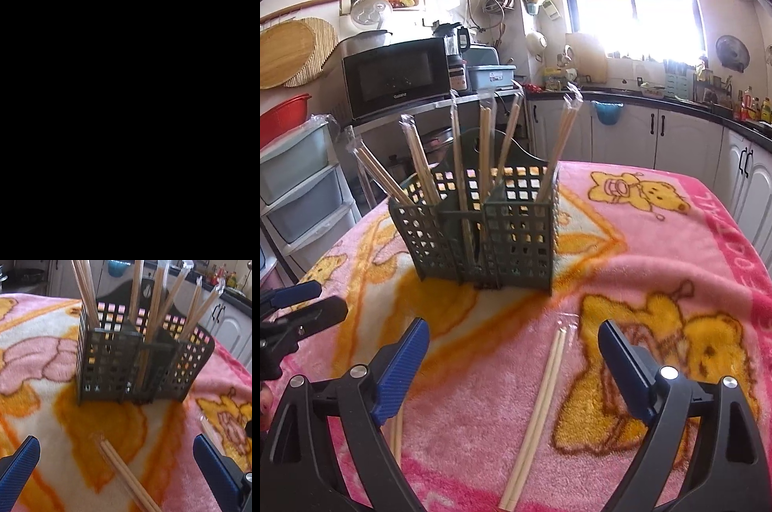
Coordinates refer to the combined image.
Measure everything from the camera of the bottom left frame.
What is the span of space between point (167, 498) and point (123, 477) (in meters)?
0.055

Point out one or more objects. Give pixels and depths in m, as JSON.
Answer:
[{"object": "dark green slotted utensil caddy", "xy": [138, 364], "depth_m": 0.229}]

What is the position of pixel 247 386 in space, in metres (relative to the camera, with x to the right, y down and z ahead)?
(0.301, 0.001, 0.394)

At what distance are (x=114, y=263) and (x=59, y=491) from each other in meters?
1.427

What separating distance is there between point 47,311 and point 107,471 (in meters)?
0.434

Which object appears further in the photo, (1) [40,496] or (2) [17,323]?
(2) [17,323]

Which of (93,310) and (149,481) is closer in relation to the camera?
(149,481)

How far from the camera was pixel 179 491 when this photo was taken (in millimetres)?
183

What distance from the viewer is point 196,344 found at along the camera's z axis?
0.230 m

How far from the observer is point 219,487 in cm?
7.5

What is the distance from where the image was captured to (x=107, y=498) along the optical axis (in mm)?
159

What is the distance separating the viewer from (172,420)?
26.3 centimetres

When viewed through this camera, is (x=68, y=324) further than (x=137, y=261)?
Yes

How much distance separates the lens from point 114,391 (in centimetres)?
24.9

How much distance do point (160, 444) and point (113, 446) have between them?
61mm

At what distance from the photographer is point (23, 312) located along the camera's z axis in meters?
0.411

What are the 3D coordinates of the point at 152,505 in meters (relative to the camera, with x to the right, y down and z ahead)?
(0.029, 0.120, 0.161)

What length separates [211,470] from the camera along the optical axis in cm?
8.6
